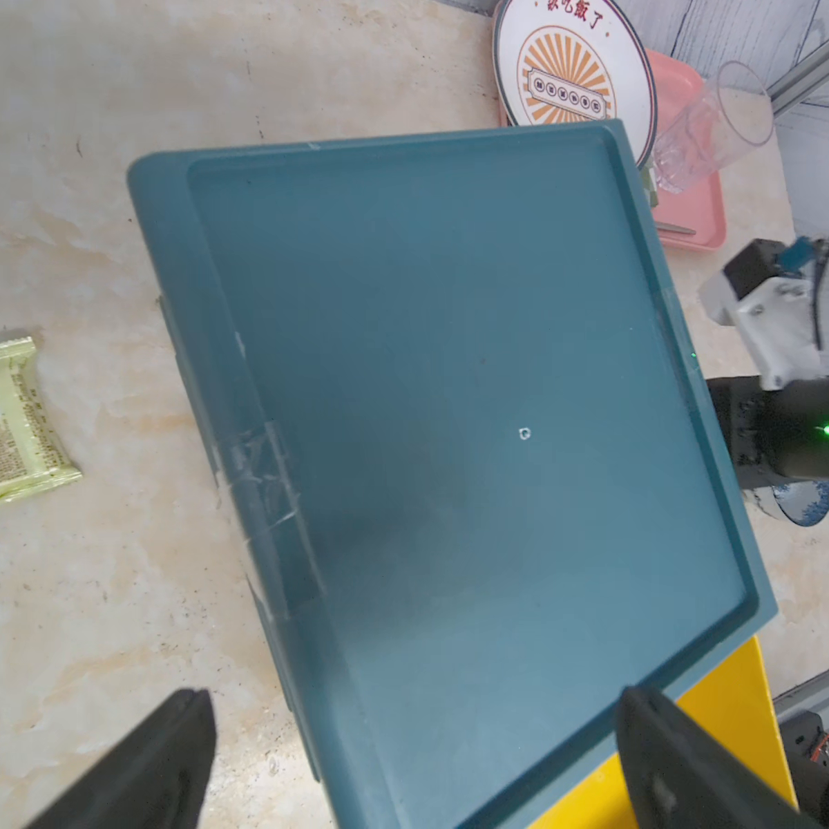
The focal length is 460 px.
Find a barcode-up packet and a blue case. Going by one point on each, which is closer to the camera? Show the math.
Barcode-up packet: pixel (20, 464), depth ≈ 27.3 cm
Blue case: pixel (448, 392), depth ≈ 14.7 cm
Comparison: 14.7 < 27.3
Answer: blue case
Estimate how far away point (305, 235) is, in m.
0.135
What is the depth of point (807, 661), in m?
0.534
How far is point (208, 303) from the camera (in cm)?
11.9
